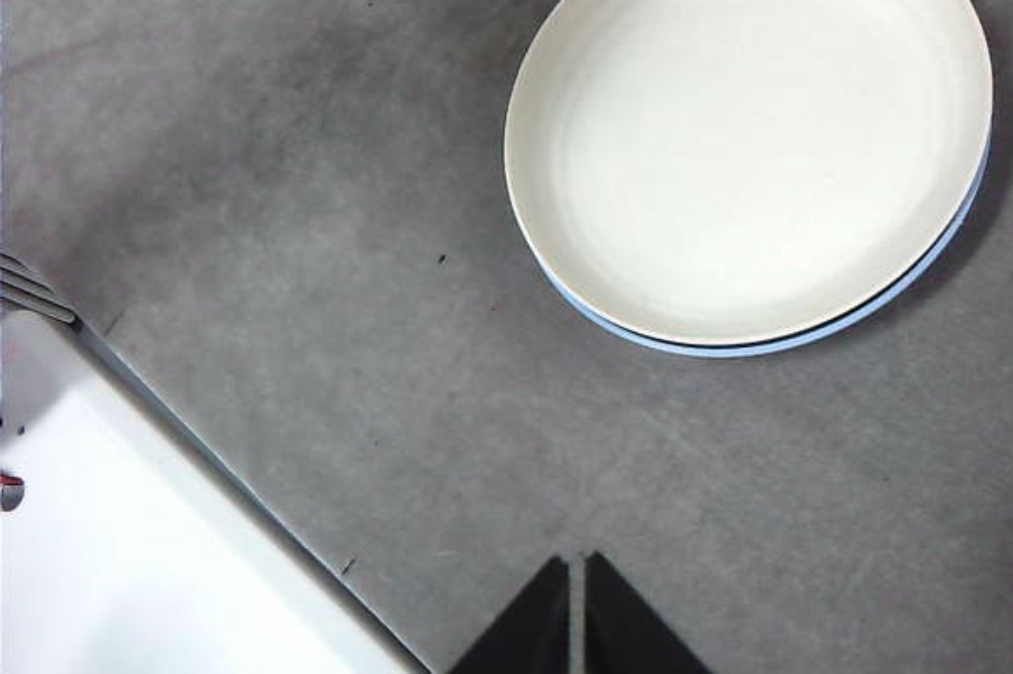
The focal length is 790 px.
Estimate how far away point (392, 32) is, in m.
0.453
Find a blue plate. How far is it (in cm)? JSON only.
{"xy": [795, 341], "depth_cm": 31.0}
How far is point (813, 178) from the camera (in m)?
0.342
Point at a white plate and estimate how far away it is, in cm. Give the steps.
Pixel: (751, 142)
Opposite edges: (505, 166), (984, 166)
Size in the image = 984 - 505 = 479 px
Real size ~ 19.7 cm
Distance = focal length * real size / size in the image = 790 * 19.7 / 479 = 32.5 cm
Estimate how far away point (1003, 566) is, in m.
0.286
